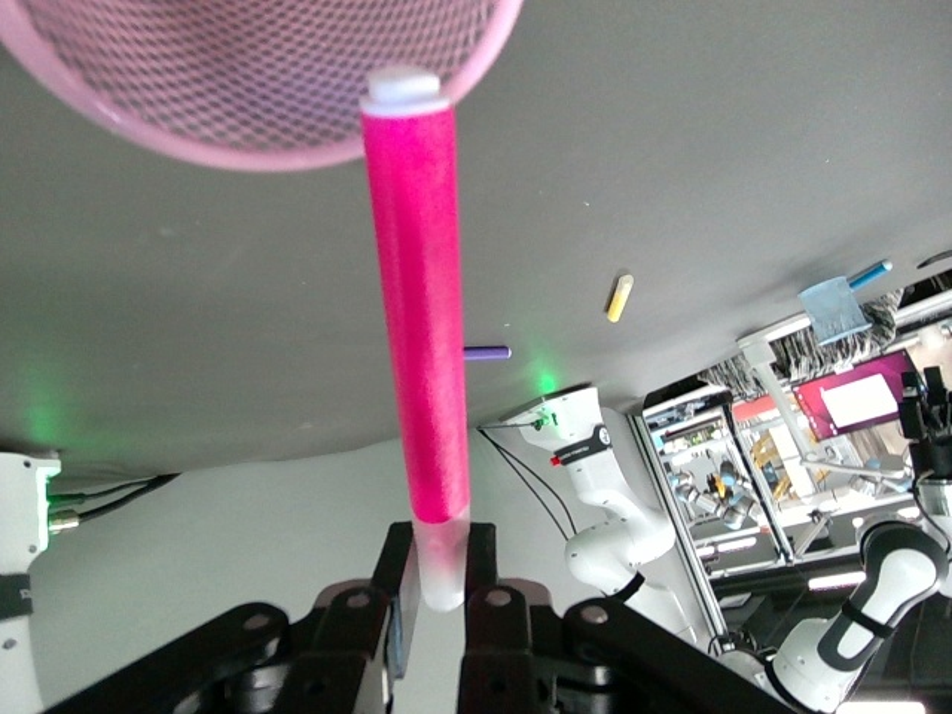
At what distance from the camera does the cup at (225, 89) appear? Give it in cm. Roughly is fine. ~13 cm
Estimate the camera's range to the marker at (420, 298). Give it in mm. ~94 mm
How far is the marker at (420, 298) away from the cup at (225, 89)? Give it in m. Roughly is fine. ~0.08 m
